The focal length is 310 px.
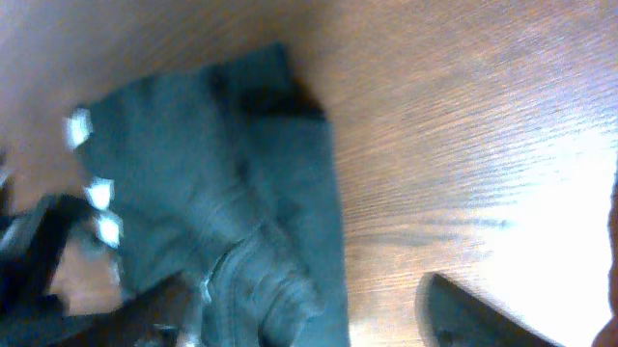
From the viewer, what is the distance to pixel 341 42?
17.7cm

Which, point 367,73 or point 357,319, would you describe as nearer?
point 367,73

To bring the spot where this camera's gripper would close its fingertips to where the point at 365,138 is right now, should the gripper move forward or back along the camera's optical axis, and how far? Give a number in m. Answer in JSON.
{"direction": "forward", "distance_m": 0.095}

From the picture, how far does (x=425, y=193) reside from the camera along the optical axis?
0.613 ft

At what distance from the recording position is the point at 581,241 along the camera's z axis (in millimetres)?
165

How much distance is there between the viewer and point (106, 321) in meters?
0.061

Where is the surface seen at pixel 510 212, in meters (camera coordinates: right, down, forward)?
(0.114, 0.022, 0.173)

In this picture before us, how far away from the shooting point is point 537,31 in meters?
0.144

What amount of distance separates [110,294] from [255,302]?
0.730 ft

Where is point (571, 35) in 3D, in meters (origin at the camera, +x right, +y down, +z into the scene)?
(0.120, -0.062, 0.141)

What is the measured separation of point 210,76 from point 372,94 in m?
0.107

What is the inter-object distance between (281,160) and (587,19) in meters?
0.167

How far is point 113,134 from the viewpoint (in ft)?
0.757

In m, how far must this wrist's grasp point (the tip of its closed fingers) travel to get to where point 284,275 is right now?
0.136

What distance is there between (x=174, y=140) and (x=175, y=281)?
0.485 ft

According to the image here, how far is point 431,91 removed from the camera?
0.168 m

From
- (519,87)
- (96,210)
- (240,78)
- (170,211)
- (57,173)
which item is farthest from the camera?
(57,173)

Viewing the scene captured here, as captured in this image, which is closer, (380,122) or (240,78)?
(380,122)

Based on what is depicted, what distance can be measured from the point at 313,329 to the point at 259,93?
178 millimetres

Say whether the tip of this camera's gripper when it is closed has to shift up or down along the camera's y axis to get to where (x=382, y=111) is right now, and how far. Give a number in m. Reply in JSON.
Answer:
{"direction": "up", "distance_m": 0.070}

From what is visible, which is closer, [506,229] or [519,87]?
[519,87]

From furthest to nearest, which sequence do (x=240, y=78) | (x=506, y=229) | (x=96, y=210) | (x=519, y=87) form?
(x=96, y=210), (x=240, y=78), (x=506, y=229), (x=519, y=87)

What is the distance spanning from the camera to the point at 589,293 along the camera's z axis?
0.563 feet

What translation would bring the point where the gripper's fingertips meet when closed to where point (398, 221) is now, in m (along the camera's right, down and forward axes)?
(0.059, -0.004, 0.104)

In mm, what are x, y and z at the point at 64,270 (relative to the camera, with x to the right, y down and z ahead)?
(-289, 117, 371)

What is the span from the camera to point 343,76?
0.183 meters

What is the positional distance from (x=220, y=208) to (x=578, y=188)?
206 mm
